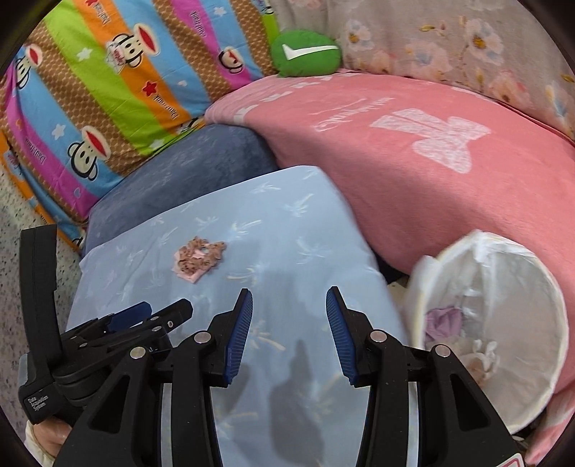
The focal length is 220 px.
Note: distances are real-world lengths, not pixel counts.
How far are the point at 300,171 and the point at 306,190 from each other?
0.063 m

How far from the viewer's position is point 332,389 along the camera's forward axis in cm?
16.8

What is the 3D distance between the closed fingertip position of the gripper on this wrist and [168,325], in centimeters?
9.6

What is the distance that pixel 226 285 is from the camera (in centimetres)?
27.4

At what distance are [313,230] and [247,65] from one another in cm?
98.8

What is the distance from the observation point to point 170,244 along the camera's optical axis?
356mm

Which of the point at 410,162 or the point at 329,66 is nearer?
the point at 410,162

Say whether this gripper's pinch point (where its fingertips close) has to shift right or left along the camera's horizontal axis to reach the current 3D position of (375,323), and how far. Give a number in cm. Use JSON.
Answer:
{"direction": "right", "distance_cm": 8.5}

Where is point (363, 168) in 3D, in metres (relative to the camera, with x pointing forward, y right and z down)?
(0.360, 0.131, -0.128)

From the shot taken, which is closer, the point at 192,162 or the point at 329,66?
the point at 192,162

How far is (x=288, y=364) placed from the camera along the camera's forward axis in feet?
0.639

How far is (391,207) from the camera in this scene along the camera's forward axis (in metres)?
0.359

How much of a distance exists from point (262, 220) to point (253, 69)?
960 mm

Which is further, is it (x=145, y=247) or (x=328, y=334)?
(x=145, y=247)

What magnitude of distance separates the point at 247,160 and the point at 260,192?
1.157ft

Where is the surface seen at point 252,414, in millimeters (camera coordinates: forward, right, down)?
(165, -35, 167)

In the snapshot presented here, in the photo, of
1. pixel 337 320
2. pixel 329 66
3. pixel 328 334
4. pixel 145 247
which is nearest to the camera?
pixel 337 320

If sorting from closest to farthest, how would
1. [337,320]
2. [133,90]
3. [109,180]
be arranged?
[337,320] → [133,90] → [109,180]

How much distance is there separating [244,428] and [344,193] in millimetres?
439

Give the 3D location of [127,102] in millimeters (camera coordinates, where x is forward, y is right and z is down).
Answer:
(554, -621, -533)

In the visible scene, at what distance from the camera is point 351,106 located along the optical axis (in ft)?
1.543

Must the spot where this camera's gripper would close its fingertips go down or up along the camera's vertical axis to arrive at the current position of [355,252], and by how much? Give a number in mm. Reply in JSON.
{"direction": "up", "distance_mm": 23}

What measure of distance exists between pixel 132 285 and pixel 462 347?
0.592 metres

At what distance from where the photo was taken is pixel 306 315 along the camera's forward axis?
0.741 ft

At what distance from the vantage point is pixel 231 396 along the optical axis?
18.1cm

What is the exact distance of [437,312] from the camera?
1.036 ft

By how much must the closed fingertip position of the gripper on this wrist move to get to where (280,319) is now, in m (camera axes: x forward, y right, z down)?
(0.100, -0.011, 0.047)
